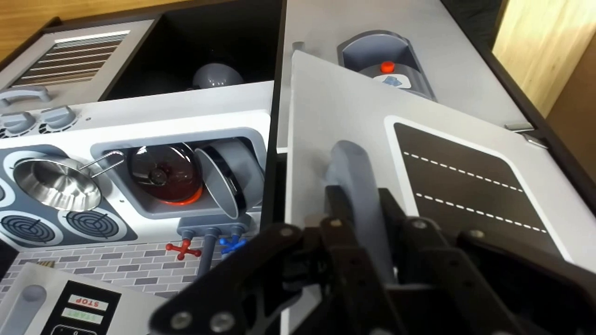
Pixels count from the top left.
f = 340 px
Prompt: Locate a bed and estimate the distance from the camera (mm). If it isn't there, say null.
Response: null

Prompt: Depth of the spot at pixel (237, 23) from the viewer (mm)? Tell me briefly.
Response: 823 mm from the camera.

